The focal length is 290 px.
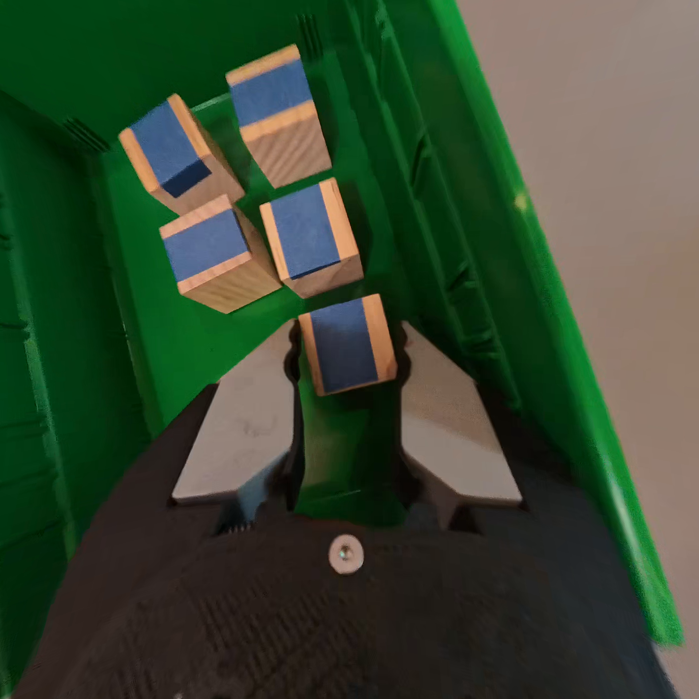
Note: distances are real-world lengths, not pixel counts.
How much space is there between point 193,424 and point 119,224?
0.19 metres

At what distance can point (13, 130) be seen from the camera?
0.537 feet

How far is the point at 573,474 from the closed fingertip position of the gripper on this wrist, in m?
0.11

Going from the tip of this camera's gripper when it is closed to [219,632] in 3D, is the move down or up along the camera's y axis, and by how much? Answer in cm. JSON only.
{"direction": "down", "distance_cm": 5.4}

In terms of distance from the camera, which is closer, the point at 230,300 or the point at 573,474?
the point at 573,474

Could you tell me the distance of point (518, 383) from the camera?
0.09 m

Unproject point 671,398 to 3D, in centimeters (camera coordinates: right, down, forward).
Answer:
(16.4, 2.5, 14.9)

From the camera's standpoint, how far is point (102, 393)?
0.548ft

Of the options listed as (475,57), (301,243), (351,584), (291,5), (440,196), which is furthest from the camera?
(291,5)

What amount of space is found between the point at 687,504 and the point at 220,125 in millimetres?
339

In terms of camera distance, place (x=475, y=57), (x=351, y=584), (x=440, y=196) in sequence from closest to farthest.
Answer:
(x=351, y=584), (x=475, y=57), (x=440, y=196)

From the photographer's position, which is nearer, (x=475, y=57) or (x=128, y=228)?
(x=475, y=57)

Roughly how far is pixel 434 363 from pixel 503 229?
4.6 cm

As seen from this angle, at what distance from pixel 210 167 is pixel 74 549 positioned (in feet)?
0.64

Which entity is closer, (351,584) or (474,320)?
(351,584)

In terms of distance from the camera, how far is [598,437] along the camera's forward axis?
0.204ft

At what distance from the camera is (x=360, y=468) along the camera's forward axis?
6.48 inches

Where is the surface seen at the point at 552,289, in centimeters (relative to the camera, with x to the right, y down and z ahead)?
(4.5, -1.3, 6.5)

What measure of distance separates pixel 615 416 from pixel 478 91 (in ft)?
0.55

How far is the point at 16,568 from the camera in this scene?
0.12 metres

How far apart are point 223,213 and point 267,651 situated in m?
0.16

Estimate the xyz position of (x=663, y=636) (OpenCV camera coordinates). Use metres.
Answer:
(0.063, 0.057, 0.058)

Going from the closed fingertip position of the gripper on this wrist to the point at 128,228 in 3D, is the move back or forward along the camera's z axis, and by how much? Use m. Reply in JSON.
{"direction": "forward", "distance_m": 0.042}

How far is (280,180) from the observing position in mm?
176

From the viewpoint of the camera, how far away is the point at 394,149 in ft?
0.41

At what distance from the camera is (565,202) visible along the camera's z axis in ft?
0.53

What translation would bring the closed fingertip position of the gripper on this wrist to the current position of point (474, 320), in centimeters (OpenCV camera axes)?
(4.3, 0.4, -5.1)
